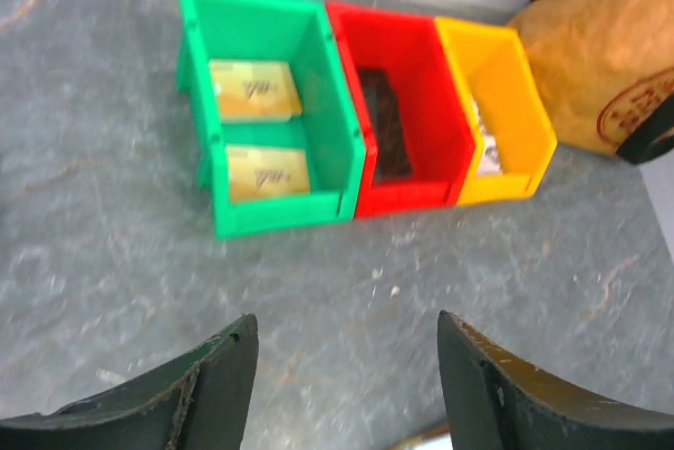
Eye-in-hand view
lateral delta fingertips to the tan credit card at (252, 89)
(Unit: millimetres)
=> 87 millimetres left or so.
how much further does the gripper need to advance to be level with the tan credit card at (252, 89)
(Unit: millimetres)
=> Roughly 298 millimetres.
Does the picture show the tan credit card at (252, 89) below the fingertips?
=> No.
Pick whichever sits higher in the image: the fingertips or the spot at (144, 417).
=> In the image, the fingertips appear higher than the spot at (144, 417).
